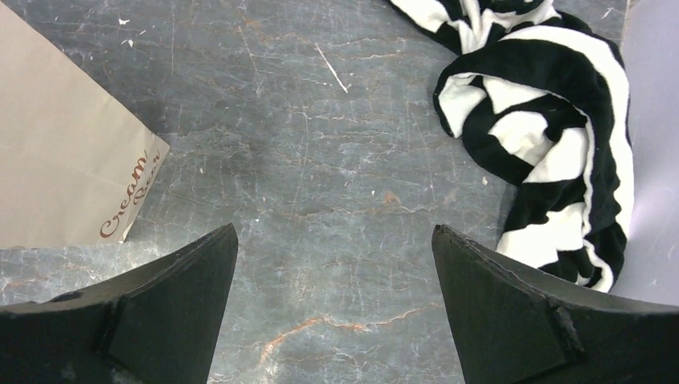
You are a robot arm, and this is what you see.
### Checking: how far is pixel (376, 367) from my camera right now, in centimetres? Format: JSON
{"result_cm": 38.1}

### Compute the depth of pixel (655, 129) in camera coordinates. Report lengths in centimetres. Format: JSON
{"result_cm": 44.3}

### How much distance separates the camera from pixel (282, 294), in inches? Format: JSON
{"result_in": 14.6}

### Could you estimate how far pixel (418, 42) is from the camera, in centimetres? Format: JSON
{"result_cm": 43.0}

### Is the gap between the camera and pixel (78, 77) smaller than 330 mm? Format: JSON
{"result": true}

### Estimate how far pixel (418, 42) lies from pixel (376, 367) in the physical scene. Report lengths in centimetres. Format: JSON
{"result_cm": 38.9}

